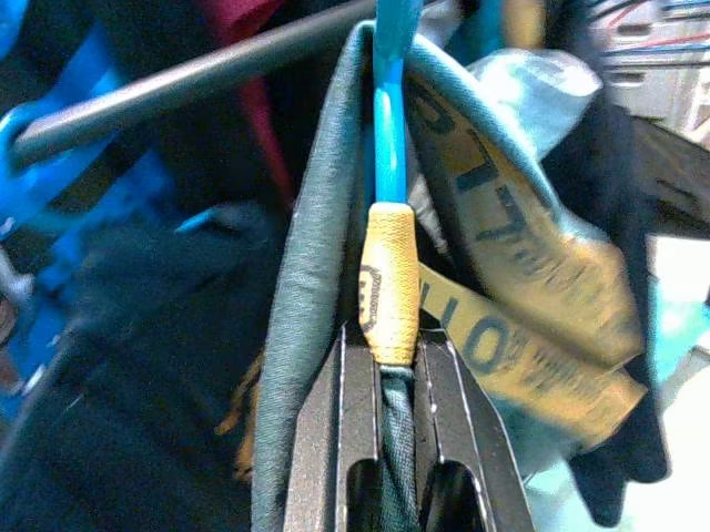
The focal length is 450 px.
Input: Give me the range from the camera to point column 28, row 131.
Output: around 206 millimeters
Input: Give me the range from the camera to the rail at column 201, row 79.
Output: around 232 millimeters
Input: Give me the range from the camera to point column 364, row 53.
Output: around 107 millimeters
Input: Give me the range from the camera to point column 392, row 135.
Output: around 103 millimeters
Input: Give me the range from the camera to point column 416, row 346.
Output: around 87 millimeters
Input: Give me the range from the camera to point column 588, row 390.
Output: around 186 millimeters
